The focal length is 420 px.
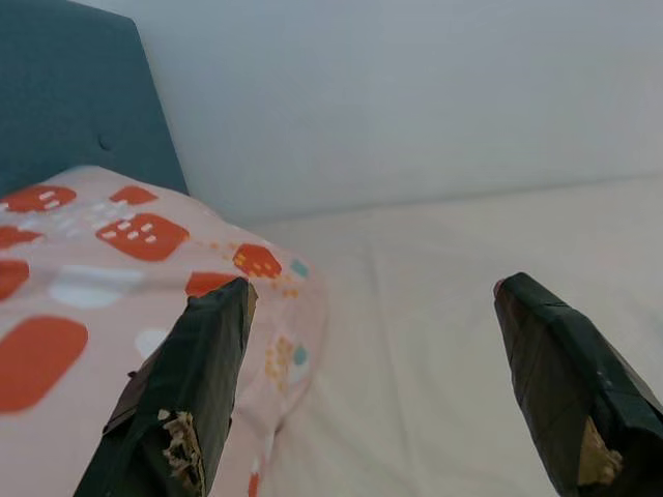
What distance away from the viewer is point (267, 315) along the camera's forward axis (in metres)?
0.407

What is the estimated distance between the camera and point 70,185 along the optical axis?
17.71 inches

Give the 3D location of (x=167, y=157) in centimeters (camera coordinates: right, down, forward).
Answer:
(-32.3, -16.6, 82.0)

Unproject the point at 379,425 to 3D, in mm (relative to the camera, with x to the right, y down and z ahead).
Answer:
(43, 161, 365)

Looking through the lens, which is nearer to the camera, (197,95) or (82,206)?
(82,206)

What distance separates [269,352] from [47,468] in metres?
0.192

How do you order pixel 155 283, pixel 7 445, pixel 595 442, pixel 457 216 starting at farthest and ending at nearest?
pixel 457 216 → pixel 155 283 → pixel 7 445 → pixel 595 442

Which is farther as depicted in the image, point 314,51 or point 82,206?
point 314,51

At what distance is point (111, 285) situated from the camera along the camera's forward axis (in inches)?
13.03

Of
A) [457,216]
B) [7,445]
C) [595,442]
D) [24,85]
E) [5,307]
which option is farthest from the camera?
[457,216]

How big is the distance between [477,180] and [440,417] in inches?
22.79

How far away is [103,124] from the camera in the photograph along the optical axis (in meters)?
0.638

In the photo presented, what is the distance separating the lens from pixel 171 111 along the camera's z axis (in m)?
0.821

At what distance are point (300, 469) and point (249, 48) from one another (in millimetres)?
712

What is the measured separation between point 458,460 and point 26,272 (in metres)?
0.354

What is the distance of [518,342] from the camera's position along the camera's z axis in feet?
0.299

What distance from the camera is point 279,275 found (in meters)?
0.467

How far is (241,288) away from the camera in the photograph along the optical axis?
101mm

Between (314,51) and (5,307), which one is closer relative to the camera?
(5,307)

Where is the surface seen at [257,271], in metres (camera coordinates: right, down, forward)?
(-0.079, 0.032, 0.448)

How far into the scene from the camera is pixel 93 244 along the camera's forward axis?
1.182ft

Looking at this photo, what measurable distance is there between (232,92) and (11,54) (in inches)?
14.52

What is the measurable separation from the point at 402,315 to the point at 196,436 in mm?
454
